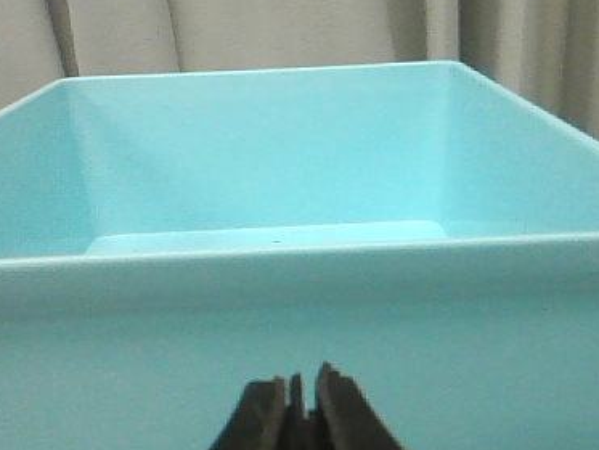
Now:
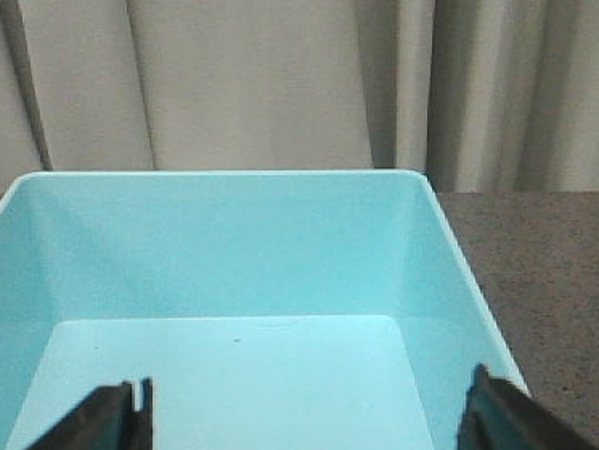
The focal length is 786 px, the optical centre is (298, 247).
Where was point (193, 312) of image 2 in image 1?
[231, 226]
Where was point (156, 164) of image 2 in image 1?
hidden
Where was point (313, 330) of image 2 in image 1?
[354, 235]
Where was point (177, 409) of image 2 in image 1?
hidden
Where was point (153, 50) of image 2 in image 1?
[188, 16]
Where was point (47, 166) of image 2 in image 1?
hidden
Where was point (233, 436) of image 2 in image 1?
hidden
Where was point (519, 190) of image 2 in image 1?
hidden
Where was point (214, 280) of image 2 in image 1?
[251, 189]
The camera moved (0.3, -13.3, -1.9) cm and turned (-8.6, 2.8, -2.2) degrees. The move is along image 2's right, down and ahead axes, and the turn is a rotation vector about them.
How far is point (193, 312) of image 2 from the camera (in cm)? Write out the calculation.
Same point in image 1: (231, 226)
Lens distortion: small
With the camera's turn undone = (231, 226) rotated by (8.6, -2.8, 2.2) degrees = (194, 103)
Shift in y = 103 - 312 = -209 px
Pixels from centre = 103 - 247 = -144 px
Depth = (focal length * move down - pixels from centre * move ahead) / shift = (786 * (-13.3) - (-144) * (-1.9)) / (-209) = (-10453.8 - 273.6) / (-209) = -10727.4 / (-209) = 51.3 cm
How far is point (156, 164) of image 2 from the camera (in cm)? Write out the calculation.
Same point in image 1: hidden, so can't triangulate
Depth by eye ≈ 68.1 cm
